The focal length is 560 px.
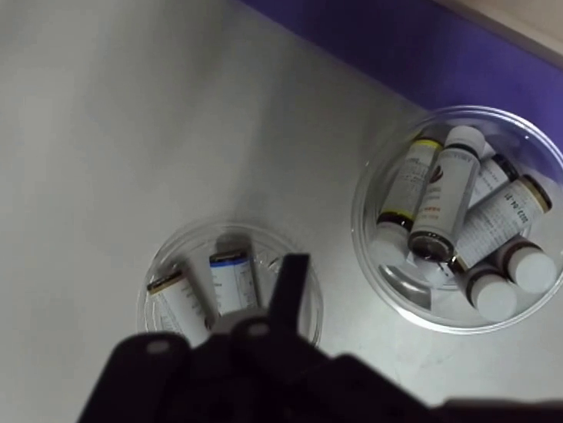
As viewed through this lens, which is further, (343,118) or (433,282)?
(343,118)

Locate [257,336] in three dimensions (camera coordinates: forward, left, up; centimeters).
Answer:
(11.4, 0.5, -2.5)

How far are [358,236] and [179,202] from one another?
12.2 centimetres

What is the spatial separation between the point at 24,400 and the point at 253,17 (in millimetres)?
302

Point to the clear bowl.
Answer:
[405,290]

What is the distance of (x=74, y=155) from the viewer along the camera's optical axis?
0.394 m

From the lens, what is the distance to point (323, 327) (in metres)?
0.374

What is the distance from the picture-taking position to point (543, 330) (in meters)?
0.348

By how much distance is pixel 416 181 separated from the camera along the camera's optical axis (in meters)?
0.301

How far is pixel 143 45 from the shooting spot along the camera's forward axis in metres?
0.379

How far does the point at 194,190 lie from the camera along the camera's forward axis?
1.252ft

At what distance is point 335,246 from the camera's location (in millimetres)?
367

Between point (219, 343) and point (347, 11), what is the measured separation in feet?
0.930

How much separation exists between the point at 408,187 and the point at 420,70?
92 millimetres

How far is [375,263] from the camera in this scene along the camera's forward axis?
1.005ft

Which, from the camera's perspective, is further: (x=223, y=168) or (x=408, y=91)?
(x=223, y=168)

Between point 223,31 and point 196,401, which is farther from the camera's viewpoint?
point 223,31

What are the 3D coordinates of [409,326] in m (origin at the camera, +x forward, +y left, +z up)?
(0.364, -0.084, -0.076)
